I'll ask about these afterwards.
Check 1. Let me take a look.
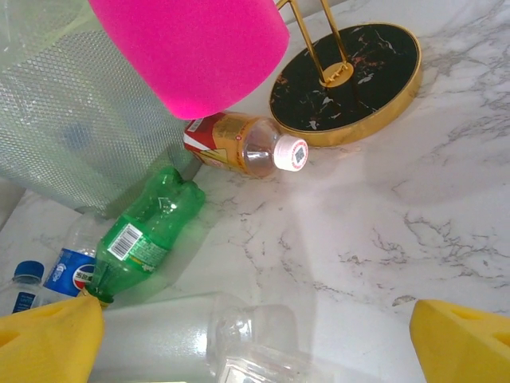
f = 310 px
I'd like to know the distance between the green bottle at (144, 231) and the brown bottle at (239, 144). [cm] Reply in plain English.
~12.1 centimetres

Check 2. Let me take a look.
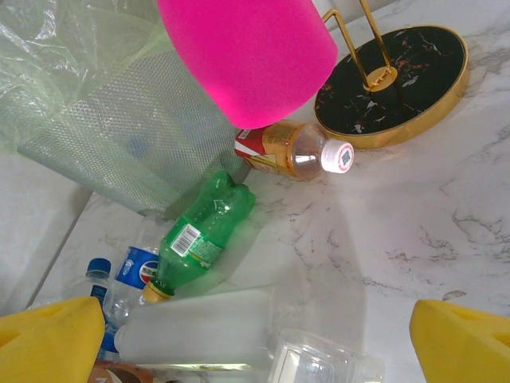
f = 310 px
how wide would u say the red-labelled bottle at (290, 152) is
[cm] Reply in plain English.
Looks like 5.4 centimetres.

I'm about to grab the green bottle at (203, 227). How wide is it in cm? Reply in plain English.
About 5.9 centimetres, judging by the image.

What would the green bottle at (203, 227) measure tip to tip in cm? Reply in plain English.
14.2 centimetres.

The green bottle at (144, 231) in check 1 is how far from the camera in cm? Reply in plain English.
Depth: 29.4 centimetres.

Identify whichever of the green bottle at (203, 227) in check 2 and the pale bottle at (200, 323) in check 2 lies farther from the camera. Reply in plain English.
the green bottle

